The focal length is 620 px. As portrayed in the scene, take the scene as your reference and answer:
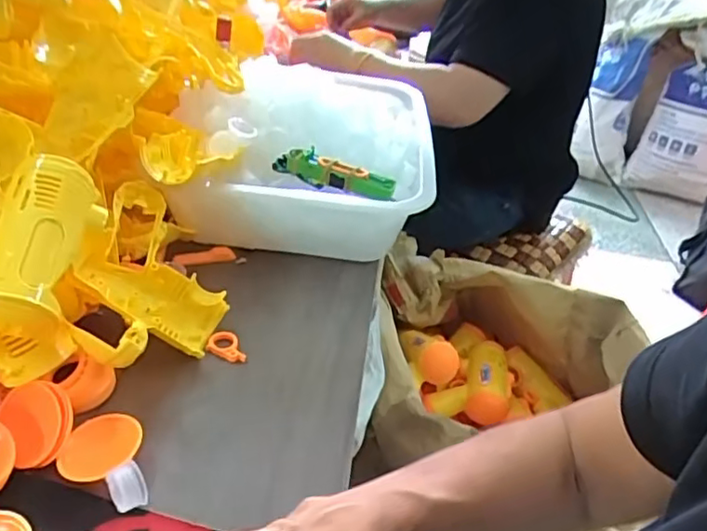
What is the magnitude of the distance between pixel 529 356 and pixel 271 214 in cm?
54.5

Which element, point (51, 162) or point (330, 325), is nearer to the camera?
point (51, 162)

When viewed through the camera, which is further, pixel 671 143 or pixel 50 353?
pixel 671 143

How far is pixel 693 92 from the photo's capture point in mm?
2174

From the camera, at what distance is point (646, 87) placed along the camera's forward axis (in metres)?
2.360

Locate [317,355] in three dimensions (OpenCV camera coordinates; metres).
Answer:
(-0.031, 0.077, 0.529)

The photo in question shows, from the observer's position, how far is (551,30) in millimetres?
918

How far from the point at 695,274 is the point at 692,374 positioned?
177.2cm

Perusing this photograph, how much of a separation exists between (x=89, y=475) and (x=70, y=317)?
5.40 inches

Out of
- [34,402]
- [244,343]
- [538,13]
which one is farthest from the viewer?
[538,13]

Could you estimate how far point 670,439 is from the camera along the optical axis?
0.933 feet

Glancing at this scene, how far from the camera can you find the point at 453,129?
35.22 inches

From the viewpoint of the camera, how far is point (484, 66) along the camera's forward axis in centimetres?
90.9

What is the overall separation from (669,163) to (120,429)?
228.8cm

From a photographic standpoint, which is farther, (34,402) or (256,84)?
(256,84)

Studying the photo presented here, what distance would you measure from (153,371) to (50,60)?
312mm

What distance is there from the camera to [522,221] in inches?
46.43

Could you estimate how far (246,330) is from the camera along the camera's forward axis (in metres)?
0.532

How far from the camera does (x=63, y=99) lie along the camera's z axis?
0.524 metres

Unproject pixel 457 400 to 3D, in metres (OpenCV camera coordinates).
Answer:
(0.140, 0.182, 0.835)

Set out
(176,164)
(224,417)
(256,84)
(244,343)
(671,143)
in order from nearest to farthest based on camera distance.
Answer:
1. (224,417)
2. (244,343)
3. (176,164)
4. (256,84)
5. (671,143)

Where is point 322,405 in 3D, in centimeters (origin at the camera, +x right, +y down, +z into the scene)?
(-2.5, 11.3, 49.6)

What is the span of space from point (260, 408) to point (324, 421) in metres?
0.052
